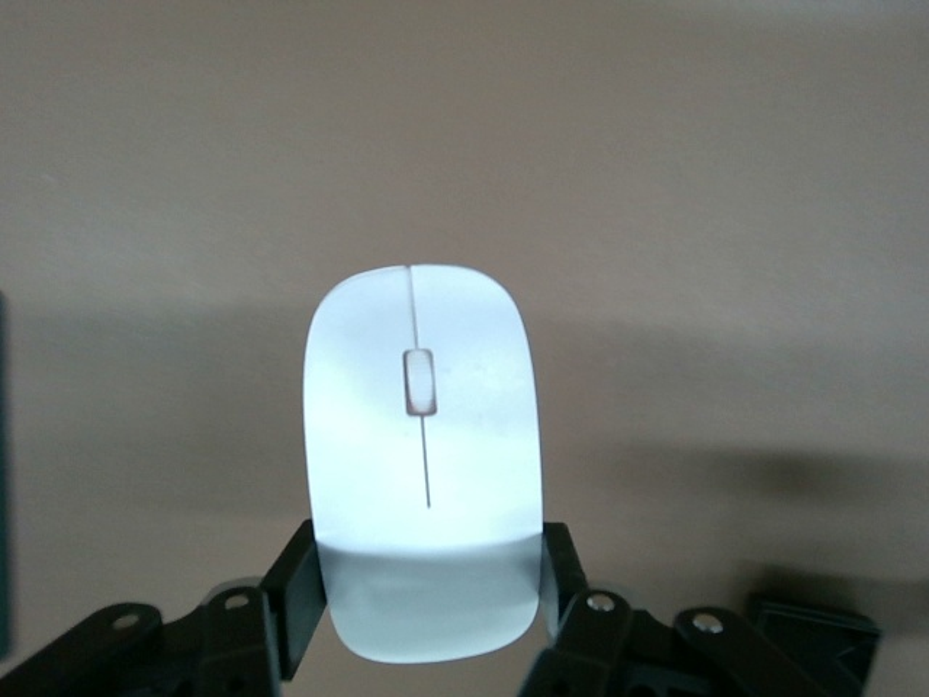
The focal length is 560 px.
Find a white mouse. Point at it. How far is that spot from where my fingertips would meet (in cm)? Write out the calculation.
Where the fingertips would meet: pixel (433, 567), depth ≈ 16.4 cm
White mouse: pixel (424, 468), depth ≈ 14.0 cm
Ahead = object depth − fingertip depth = 14.0 − 16.4 = -2.4 cm
Right of the fingertips ≈ -0.1 cm
Down from the fingertips ≈ -3.4 cm
Straight-line distance = √(ahead² + right² + down²) = √((-2.4)² + (-0.1)² + (-3.4)²) = 4.2 cm
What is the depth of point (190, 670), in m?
0.103
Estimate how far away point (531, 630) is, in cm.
32.3
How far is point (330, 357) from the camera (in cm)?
13.7
